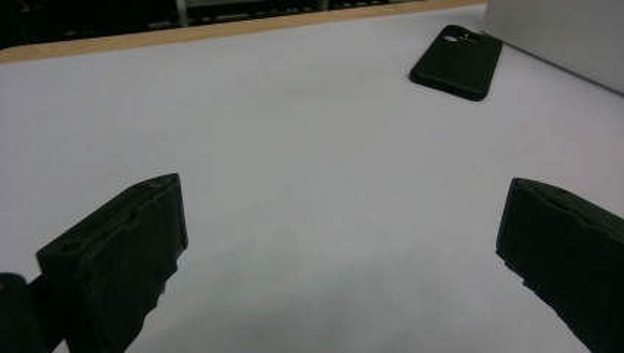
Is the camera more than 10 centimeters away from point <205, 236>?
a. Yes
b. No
a.

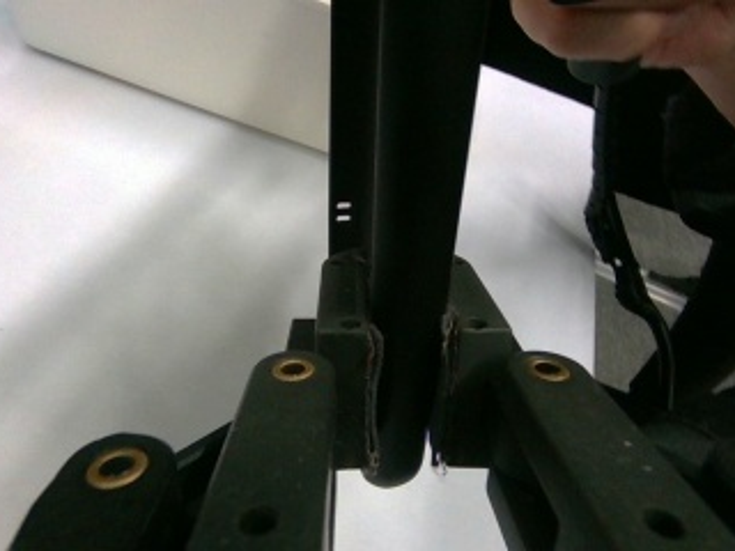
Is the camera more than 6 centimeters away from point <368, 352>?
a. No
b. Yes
b.

